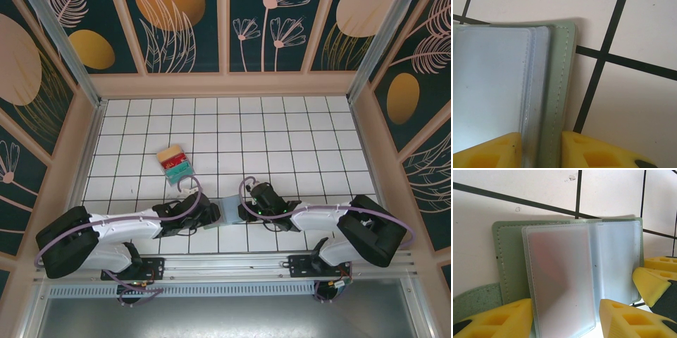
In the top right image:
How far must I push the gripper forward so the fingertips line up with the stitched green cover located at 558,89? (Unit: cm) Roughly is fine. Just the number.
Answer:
1
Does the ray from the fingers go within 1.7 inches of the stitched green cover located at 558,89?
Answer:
Yes
